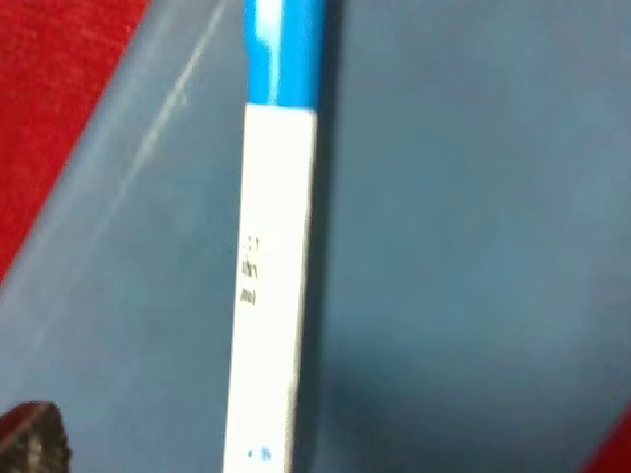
How far does the camera sit from pixel <36, 366> in centimeters?
20.5 cm
Distance from pixel <36, 366> to pixel <451, 1> in centimeters?
13.4 cm
what is distance between pixel <489, 415> and pixel <553, 329>
Give it in centimeters.
2.9 cm
I need the actual distance from pixel <308, 467> to pixel <337, 180>, not the on-screen one. Give it in centimeters.
7.8 cm
What's the distance from my viewpoint to pixel <489, 415> in centimeters?
21.4 cm
